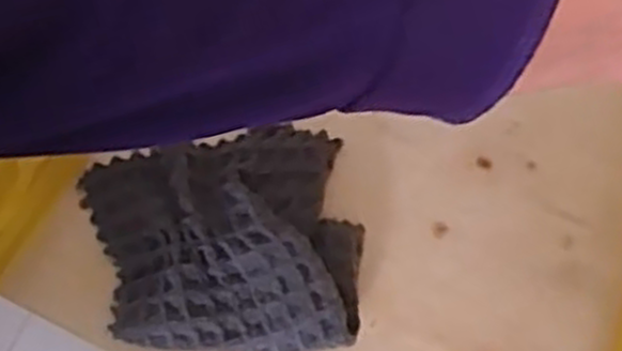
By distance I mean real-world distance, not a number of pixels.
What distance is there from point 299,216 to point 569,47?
18.7 cm

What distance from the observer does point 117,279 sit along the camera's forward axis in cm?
42.9

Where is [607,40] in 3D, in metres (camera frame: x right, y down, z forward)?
(0.097, -0.044, 0.279)

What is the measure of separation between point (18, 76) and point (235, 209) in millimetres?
200

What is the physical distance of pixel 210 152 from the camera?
447mm

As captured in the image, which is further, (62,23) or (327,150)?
(327,150)

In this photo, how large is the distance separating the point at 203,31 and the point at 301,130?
0.21 meters

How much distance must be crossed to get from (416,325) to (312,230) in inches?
2.74

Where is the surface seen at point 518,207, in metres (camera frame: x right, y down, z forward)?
(0.108, 0.016, 0.441)

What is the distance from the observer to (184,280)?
40.7 cm

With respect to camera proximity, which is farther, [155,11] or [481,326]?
[481,326]

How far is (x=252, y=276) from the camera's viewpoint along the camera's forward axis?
0.41 metres

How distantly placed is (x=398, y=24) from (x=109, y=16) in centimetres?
8.4

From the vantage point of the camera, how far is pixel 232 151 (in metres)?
0.45

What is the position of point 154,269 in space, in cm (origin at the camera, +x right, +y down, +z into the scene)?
(-7.8, 4.7, 42.5)

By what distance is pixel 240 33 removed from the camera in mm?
240

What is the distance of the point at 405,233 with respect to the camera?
437 mm

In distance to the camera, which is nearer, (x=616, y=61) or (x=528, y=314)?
(x=616, y=61)

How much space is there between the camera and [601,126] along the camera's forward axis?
45.9 cm

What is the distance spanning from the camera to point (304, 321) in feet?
1.31

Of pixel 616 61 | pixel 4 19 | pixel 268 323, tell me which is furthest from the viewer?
pixel 268 323

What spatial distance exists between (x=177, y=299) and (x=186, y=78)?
0.18 meters

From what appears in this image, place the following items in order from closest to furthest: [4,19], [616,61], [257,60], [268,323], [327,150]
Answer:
[4,19], [257,60], [616,61], [268,323], [327,150]
